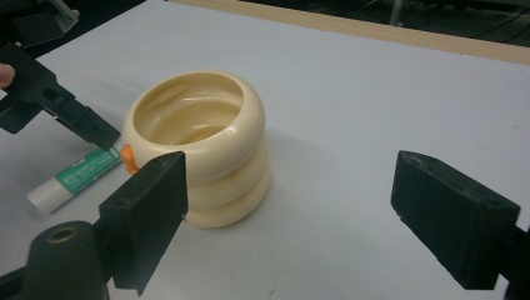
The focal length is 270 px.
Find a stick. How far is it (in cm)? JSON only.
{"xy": [73, 179], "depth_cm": 25.4}
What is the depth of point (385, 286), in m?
0.193
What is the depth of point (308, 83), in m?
0.350
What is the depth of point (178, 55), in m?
0.425
